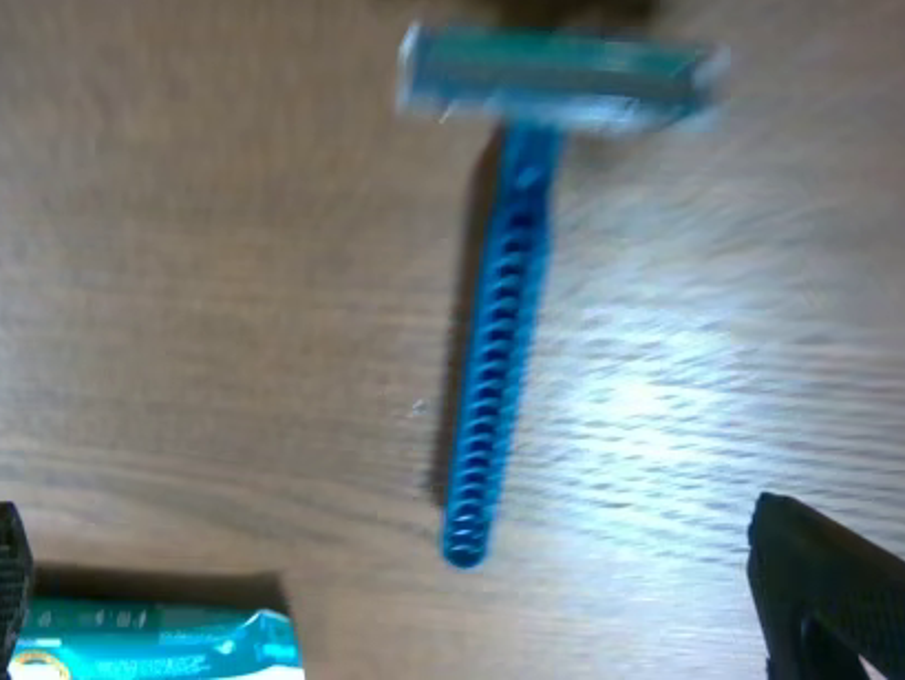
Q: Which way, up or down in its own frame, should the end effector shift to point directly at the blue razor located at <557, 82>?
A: In the end effector's frame, the vertical direction toward the blue razor located at <557, 82> is up.
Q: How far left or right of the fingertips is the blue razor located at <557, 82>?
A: Maybe 2.6 centimetres right.
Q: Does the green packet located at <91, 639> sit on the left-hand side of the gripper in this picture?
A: yes
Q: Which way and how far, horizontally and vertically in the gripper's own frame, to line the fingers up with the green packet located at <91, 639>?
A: The gripper should go 7.3 centimetres left and 9.2 centimetres down.
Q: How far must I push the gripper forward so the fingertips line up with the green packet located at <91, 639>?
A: 5.8 centimetres ahead.
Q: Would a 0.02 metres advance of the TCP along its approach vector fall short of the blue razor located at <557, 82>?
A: yes
